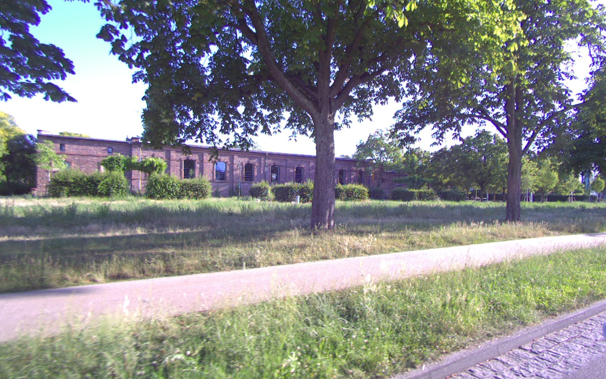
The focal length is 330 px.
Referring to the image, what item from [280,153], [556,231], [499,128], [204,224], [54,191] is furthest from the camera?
[280,153]

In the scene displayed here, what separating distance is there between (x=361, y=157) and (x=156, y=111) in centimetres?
4932

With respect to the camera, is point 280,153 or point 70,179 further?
point 280,153

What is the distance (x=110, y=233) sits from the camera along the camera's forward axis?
29.6ft

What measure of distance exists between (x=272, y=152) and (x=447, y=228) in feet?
132

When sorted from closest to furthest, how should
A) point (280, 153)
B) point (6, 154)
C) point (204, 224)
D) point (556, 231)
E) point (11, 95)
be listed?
point (11, 95)
point (204, 224)
point (556, 231)
point (6, 154)
point (280, 153)

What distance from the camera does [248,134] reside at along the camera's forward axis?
992cm

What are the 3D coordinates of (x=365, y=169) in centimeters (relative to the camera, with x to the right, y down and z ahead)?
(1057, -319, 5528)

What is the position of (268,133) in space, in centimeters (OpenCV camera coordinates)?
(-130, -203, 1239)

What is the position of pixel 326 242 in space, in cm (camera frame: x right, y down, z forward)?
(58, 126, 800)

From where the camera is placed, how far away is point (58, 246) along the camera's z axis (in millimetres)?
6460

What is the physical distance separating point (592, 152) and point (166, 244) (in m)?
22.9

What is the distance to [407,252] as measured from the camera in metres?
7.84

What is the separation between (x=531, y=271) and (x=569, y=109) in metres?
11.6

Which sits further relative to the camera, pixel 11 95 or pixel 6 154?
pixel 6 154

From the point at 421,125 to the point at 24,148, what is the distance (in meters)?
44.2

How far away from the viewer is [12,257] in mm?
5725

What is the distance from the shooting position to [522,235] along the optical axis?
35.3 ft

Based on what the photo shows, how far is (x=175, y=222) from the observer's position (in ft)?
33.9

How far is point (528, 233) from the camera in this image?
36.5 ft

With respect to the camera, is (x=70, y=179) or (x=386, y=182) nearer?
(x=70, y=179)

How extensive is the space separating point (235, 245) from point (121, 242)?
2.66m

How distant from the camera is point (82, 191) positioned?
84.4 feet
